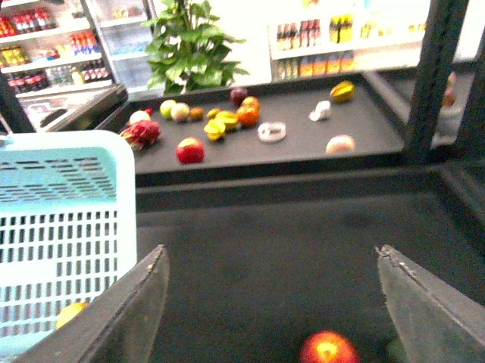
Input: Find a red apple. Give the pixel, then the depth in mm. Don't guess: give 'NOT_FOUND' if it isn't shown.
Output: (x=327, y=350), 418mm
